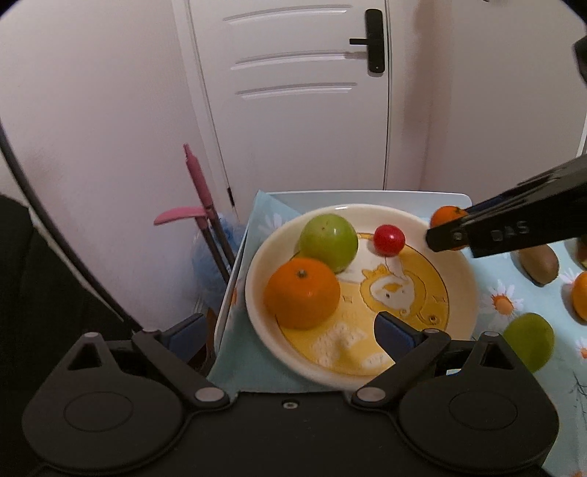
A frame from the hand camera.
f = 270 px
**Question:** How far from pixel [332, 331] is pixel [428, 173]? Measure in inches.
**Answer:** 44.6

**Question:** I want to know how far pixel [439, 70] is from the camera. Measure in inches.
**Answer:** 29.8

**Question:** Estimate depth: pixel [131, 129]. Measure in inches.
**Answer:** 25.6

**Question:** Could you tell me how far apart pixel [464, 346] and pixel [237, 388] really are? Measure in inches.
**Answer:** 6.4

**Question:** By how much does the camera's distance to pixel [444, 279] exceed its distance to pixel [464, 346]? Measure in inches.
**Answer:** 5.9

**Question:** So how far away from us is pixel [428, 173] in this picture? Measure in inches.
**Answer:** 42.8

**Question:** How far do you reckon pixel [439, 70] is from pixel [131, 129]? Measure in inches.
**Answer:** 43.1

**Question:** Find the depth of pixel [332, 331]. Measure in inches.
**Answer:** 8.5

